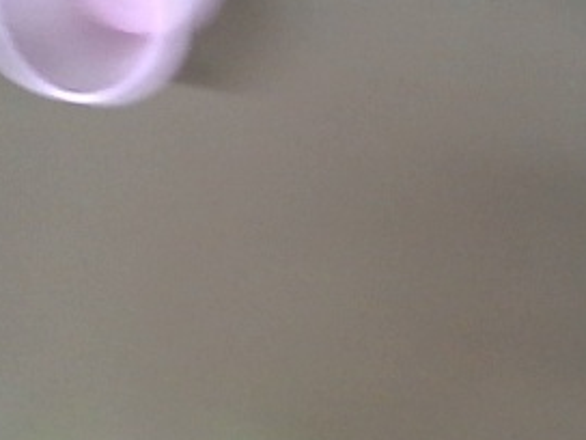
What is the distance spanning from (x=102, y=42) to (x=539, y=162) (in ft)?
0.81

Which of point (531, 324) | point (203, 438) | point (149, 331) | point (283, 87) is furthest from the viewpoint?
point (203, 438)

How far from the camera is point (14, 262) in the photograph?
21.56 inches

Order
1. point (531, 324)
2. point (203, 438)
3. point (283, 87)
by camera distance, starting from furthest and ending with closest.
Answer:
point (203, 438), point (531, 324), point (283, 87)

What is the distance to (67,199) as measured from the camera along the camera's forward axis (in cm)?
52.1

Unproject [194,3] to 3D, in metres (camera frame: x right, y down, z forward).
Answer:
(-0.047, -0.105, 0.414)

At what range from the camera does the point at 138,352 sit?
56.9cm

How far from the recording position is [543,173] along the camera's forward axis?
1.555ft

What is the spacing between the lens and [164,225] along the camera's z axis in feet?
1.71

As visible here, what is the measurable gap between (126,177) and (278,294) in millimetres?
119

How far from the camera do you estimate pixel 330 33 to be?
0.45 m

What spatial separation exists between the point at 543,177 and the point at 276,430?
0.26 meters

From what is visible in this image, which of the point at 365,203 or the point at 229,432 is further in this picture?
the point at 229,432

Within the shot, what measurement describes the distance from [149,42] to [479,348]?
27.8 cm

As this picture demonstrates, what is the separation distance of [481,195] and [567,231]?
0.06 metres

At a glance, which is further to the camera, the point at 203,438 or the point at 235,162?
the point at 203,438

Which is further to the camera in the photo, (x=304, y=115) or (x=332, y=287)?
(x=332, y=287)

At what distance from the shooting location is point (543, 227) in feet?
1.60

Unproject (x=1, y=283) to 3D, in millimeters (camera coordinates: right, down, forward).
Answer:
(-191, 42, 556)

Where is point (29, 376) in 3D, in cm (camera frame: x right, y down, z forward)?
(-18.5, 11.0, 59.1)

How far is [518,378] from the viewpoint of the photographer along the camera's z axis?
0.54 m

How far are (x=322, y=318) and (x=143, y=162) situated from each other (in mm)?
149

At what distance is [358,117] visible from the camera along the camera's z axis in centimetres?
47.2
